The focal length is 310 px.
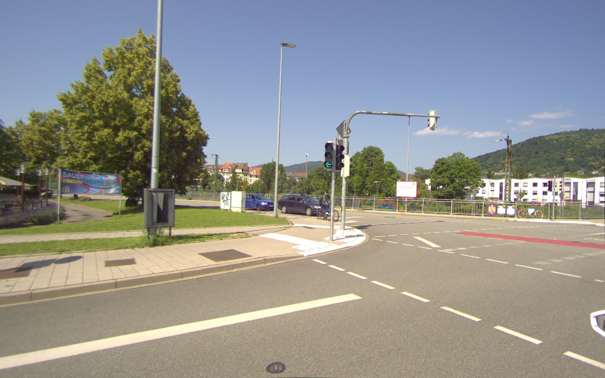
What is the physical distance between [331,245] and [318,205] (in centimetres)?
1062

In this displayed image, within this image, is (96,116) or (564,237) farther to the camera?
(96,116)

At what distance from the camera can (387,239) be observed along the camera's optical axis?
1033cm

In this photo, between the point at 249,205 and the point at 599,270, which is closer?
the point at 599,270

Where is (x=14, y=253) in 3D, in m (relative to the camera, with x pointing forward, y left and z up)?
(5.98, 5.60, -1.16)

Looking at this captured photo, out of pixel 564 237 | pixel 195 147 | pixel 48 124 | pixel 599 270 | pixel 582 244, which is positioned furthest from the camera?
pixel 48 124

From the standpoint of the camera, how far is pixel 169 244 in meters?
7.44

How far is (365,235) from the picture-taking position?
11.3 m

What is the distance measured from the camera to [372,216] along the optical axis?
20.0 meters

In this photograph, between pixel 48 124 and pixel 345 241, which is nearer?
pixel 345 241

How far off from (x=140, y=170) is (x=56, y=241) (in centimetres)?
1532

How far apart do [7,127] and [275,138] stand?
160 ft

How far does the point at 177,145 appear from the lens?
2383 cm

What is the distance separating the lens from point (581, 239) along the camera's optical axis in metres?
11.5

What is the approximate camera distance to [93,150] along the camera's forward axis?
798 inches

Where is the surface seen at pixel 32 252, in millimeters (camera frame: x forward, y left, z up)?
(6154, 5404, -1163)

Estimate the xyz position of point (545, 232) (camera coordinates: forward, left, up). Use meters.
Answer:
(13.37, -10.38, -1.72)

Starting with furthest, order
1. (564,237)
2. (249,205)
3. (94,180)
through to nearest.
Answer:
(249,205) > (94,180) > (564,237)

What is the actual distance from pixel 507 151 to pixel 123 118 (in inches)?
1452

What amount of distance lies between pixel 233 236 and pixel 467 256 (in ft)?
20.2

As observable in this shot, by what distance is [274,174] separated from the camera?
16.4 metres

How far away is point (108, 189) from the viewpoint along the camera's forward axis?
51.6ft

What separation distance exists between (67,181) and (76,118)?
8.03 m
